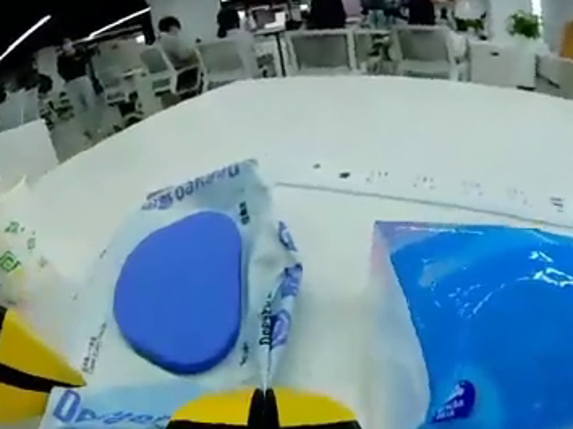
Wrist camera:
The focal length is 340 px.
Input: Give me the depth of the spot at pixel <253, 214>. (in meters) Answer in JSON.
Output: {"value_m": 0.214}
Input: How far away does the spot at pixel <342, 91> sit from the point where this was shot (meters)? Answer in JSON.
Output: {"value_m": 0.662}
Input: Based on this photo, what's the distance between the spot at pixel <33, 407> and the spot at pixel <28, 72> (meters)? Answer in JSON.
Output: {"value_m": 5.301}
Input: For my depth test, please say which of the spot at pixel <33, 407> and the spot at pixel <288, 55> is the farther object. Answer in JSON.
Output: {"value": "spot at pixel <288, 55>"}
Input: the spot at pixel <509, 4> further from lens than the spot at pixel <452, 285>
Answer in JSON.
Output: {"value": true}
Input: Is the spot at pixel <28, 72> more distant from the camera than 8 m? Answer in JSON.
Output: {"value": false}
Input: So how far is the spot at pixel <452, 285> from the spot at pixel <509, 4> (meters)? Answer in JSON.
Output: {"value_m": 5.151}
